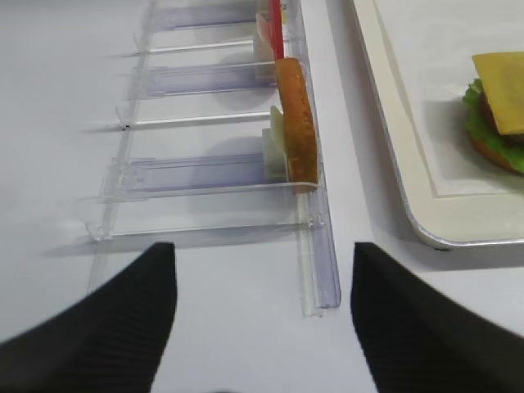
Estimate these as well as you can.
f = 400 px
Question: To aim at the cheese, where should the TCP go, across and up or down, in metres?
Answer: Translate 0.218 m to the right and 0.028 m up.

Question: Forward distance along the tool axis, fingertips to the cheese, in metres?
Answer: 0.271 m.

